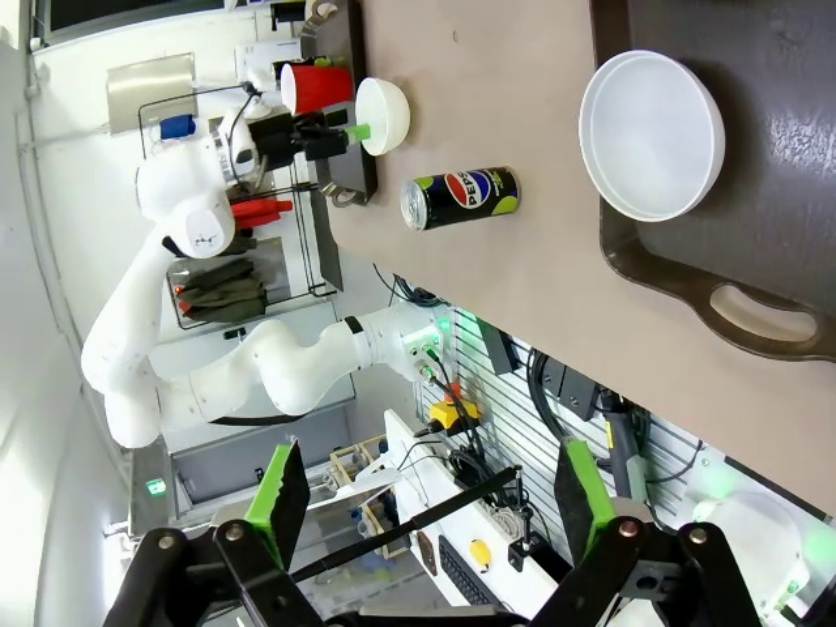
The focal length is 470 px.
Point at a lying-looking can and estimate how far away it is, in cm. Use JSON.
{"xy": [436, 201], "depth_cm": 43.8}
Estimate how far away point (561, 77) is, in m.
0.376
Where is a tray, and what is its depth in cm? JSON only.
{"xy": [759, 235], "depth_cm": 25.8}
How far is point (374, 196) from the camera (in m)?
0.815
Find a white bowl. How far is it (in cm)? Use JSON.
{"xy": [651, 129], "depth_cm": 30.5}
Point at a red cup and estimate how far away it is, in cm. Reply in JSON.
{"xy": [311, 88], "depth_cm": 71.7}
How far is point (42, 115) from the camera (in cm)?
237.0
